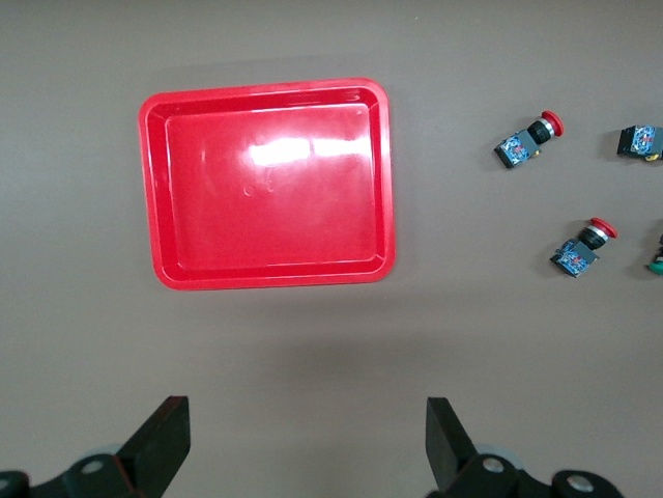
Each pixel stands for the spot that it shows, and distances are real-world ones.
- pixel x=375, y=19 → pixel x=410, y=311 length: 16 inches
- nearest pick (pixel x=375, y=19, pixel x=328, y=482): Pixel x=375, y=19
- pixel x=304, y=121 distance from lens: 21 inches
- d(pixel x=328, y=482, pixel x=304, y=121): 22 inches
